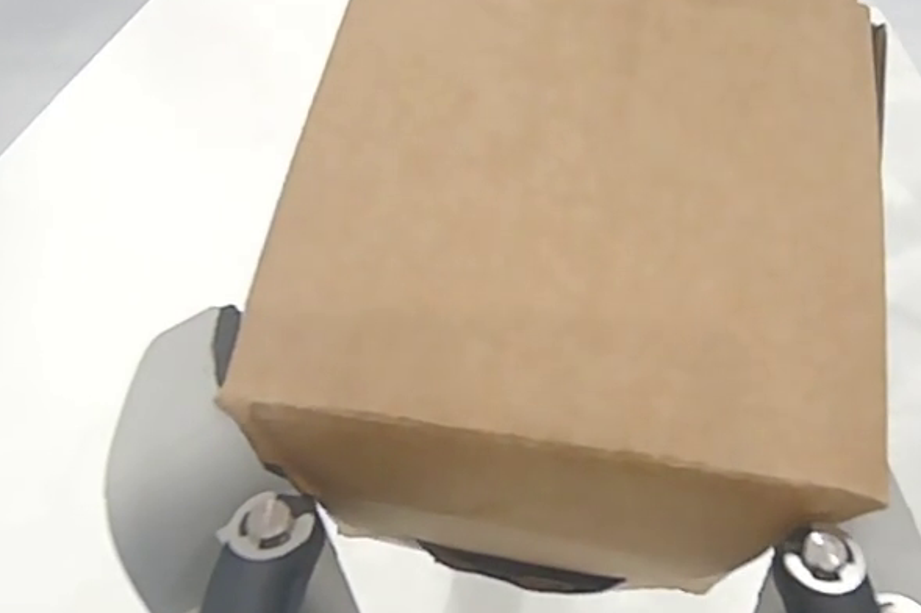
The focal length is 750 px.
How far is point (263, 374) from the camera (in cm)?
8.6
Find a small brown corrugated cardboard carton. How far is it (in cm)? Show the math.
Pixel: (569, 301)
Edge pixels: (278, 209), (885, 306)
Apparent size = sqrt((885 - 278)**2 + (306 - 209)**2) = 615 px
Real size ~ 7.8 cm
Depth = focal length * real size / apparent size = 750 * 7.8 / 615 = 9.5 cm
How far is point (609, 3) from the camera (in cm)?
11.7
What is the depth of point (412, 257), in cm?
9.4
